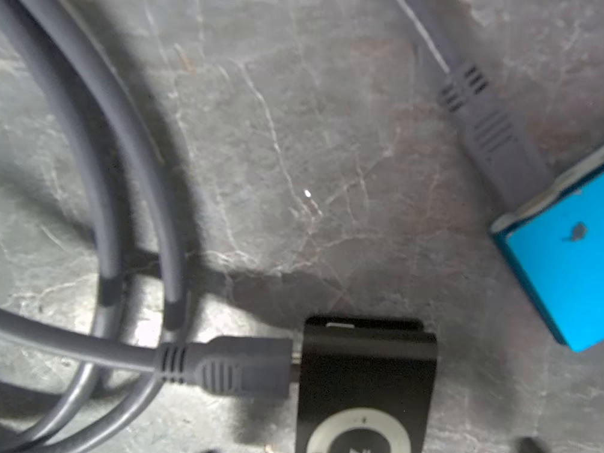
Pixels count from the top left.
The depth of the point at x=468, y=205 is 3.1 inches.
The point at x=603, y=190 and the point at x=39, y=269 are 4.6 inches apart.
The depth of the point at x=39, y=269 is 4.0 inches.
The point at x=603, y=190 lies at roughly 2.5 inches from the camera.
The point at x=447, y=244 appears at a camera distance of 3.2 inches.
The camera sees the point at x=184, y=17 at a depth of 3.2 inches.
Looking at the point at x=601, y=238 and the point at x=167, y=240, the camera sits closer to the point at x=601, y=238.
